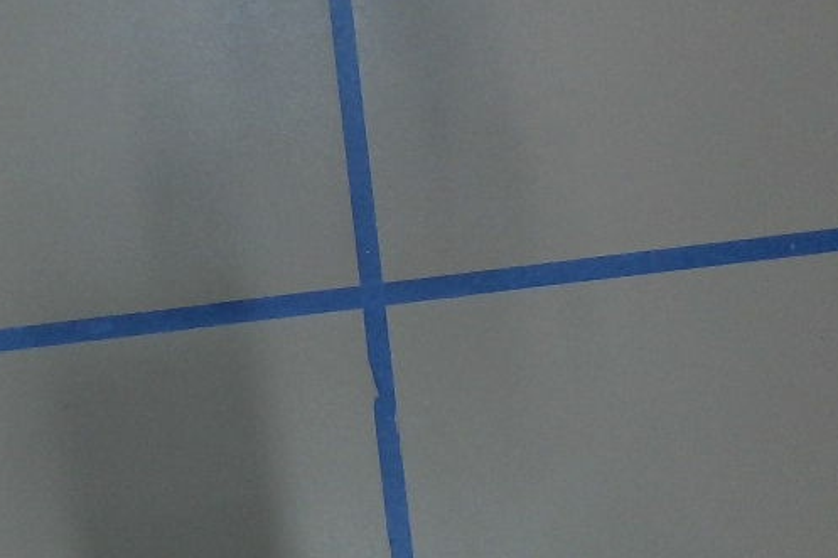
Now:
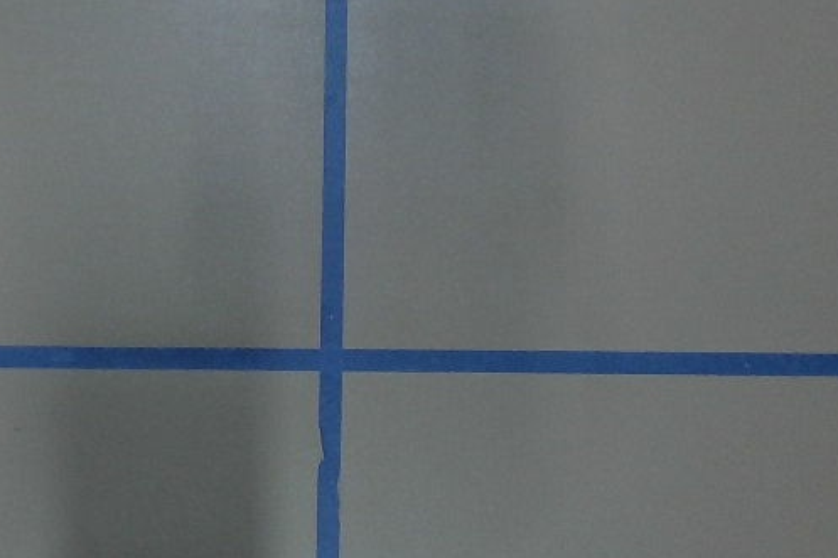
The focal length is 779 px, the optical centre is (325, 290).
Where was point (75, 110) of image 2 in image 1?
[78, 76]
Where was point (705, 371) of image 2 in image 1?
[751, 259]
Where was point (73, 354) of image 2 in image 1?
[111, 324]
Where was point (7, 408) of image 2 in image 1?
[52, 386]
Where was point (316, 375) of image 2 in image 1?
[359, 312]
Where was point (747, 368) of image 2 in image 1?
[793, 250]
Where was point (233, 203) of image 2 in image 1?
[252, 150]
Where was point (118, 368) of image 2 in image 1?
[159, 331]
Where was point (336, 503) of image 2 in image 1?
[396, 438]
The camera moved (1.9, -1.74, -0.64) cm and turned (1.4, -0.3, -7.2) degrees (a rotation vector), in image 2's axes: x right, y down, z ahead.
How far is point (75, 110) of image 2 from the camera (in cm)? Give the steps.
Match in image 1: (78, 76)
Lens distortion: small
With the camera's turn undone = (78, 76) rotated by (-1.4, 0.3, 7.2) degrees = (111, 68)
Parallax in y = 68 - 110 = -42 px
Pixels from centre = 68 - 290 = -222 px
Depth = (focal length × move down - pixels from centre × move ahead) / parallax = (779 × (-1.74) - (-222) × (-0.64)) / (-42) = (-1355.46 - 142.08) / (-42) = -1497.54 / (-42) = 35.7 cm
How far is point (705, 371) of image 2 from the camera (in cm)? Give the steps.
Match in image 1: (751, 259)
Lens distortion: small
With the camera's turn undone = (751, 259) rotated by (-1.4, 0.3, 7.2) degrees = (756, 332)
Parallax in x = 756 - 705 = 51 px
Pixels from centre = 756 - 325 = 431 px
Depth = (focal length × move right - pixels from centre × move ahead) / parallax = (779 × 1.9 - 431 × (-0.64)) / 51 = (1480.1 - (-275.84)) / 51 = 1755.94 / 51 = 34.4 cm
